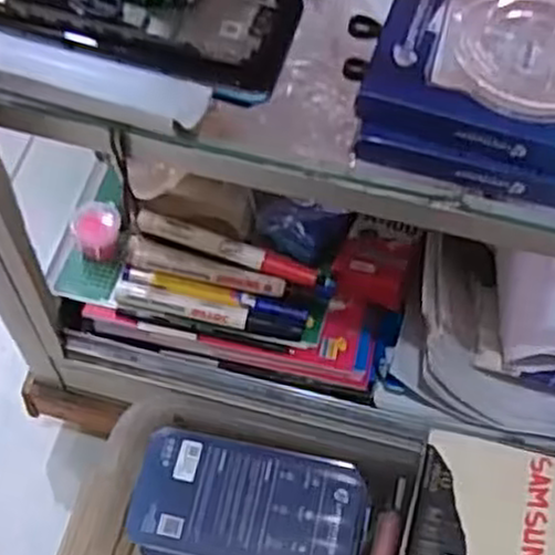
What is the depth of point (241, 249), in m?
0.612
